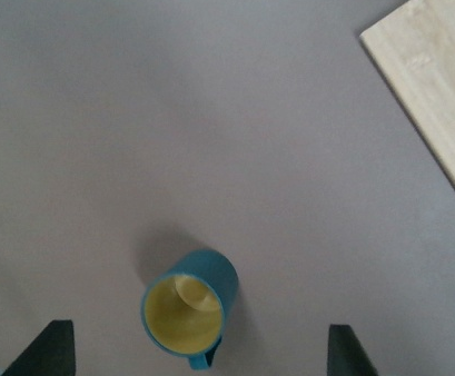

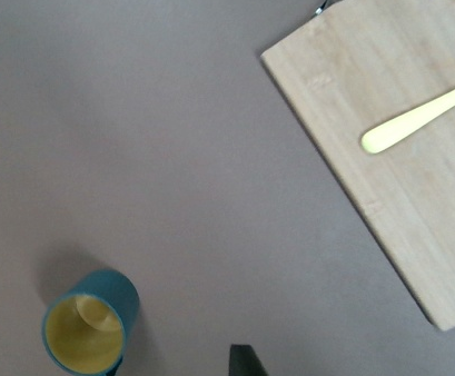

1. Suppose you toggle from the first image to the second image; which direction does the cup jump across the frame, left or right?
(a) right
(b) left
b
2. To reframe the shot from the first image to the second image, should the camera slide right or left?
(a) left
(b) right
b
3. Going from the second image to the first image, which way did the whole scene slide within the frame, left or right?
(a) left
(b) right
b
